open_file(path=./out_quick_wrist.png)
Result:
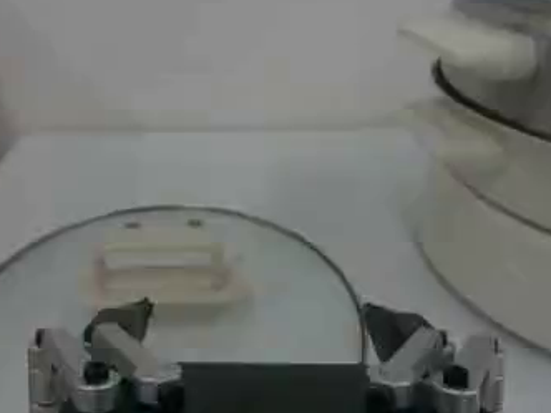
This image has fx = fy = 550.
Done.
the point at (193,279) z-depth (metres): 0.38
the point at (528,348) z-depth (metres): 0.39
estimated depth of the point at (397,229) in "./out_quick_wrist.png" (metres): 0.51
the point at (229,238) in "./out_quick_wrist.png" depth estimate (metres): 0.48
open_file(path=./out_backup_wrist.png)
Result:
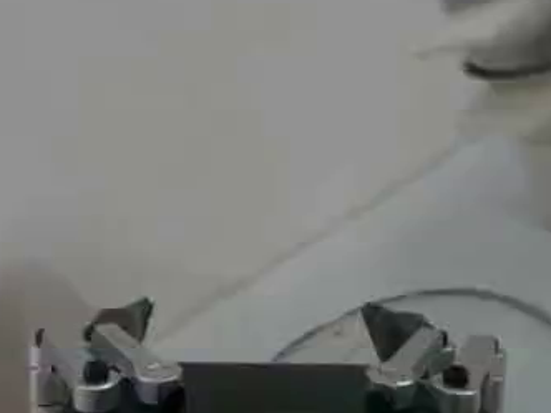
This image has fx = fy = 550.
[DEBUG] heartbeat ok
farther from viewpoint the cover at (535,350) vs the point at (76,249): point at (76,249)
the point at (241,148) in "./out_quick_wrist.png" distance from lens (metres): 0.64
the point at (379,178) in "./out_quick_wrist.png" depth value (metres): 0.59
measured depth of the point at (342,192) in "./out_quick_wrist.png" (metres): 0.56
